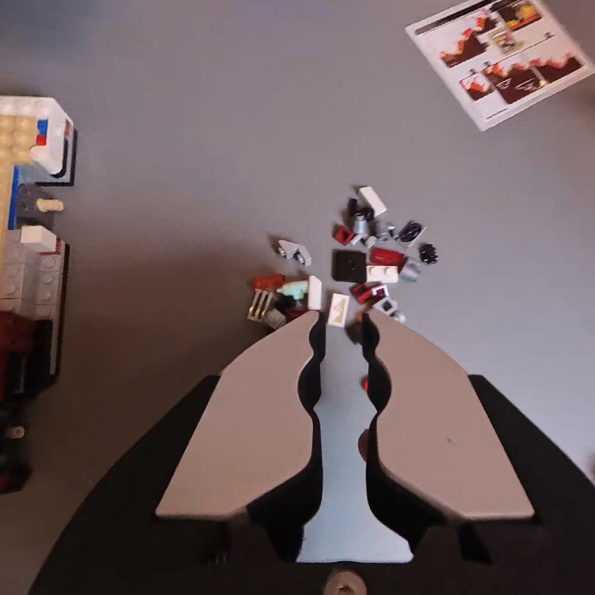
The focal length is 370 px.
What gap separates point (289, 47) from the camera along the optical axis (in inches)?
9.36

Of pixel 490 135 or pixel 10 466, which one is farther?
pixel 490 135

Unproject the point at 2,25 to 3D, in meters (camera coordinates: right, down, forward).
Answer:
(-0.157, -0.145, 0.242)

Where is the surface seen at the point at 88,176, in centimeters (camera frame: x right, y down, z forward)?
(-10.4, -6.0, 21.3)

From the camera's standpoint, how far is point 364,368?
17.6 centimetres

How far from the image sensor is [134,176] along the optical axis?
21.2cm

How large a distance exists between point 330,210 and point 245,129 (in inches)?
2.62

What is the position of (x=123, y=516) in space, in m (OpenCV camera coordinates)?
(-0.029, 0.038, 0.064)

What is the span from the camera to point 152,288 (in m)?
0.19

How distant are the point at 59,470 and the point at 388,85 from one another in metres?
0.26

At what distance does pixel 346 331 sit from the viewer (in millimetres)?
182

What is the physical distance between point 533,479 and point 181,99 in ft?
0.80

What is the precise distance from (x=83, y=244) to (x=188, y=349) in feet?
0.25

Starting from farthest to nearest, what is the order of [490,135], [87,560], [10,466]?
1. [490,135]
2. [10,466]
3. [87,560]

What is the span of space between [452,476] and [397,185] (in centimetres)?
17.7

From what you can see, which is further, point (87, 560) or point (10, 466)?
point (10, 466)

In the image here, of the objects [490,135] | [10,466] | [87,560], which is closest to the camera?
[87,560]

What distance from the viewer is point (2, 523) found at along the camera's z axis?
161mm

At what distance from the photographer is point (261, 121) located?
0.22 m

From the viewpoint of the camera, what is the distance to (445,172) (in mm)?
210

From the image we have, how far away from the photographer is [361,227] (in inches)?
7.58

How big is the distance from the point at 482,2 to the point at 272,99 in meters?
0.16
